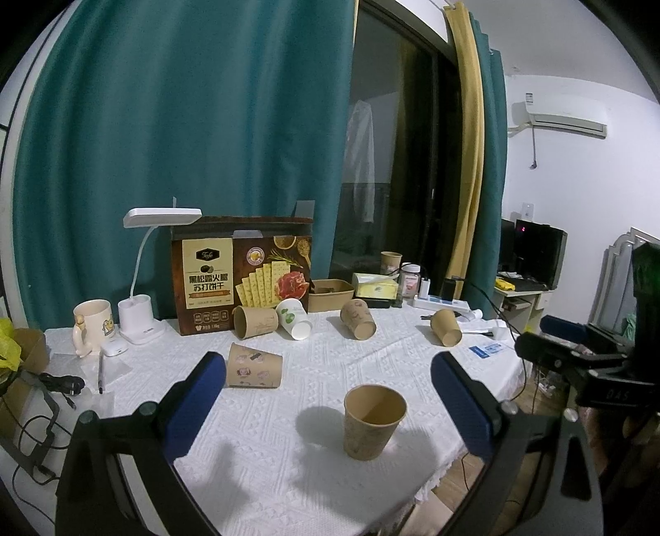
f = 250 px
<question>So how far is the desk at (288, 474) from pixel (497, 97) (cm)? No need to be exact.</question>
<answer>204cm.</answer>
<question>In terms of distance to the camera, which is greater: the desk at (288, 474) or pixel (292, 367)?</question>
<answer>Pixel (292, 367).</answer>
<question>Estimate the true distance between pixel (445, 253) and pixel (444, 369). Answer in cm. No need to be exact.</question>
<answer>126cm.</answer>
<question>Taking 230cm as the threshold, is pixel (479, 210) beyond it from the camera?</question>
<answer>No.</answer>
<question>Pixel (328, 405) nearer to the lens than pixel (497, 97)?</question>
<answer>Yes.</answer>
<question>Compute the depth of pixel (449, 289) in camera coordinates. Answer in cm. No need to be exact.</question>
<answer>76cm.</answer>
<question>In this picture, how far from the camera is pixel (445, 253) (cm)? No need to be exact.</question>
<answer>120cm.</answer>
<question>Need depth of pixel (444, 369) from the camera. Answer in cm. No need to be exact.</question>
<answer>9cm.</answer>
